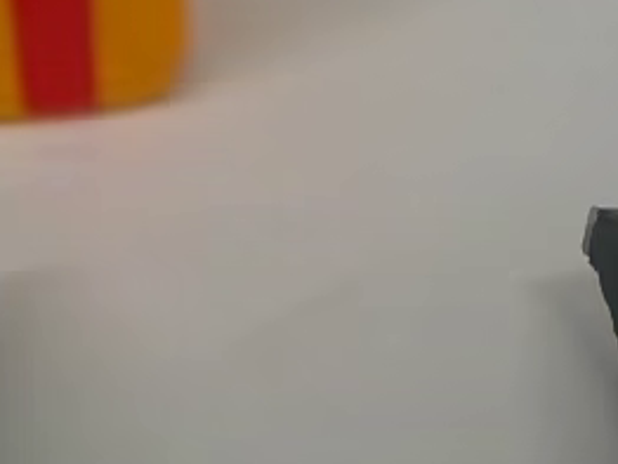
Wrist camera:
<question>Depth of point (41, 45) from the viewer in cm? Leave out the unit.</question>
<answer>13.6</answer>
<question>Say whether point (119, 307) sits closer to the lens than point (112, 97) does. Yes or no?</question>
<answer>Yes.</answer>
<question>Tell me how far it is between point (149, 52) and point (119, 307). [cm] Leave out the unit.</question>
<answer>4.4</answer>
